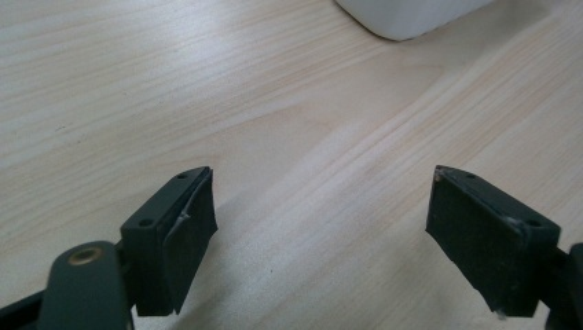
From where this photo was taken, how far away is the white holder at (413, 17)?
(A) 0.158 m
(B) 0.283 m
(A)
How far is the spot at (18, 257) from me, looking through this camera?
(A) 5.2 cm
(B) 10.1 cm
(B)
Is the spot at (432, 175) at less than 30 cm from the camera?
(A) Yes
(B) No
(A)
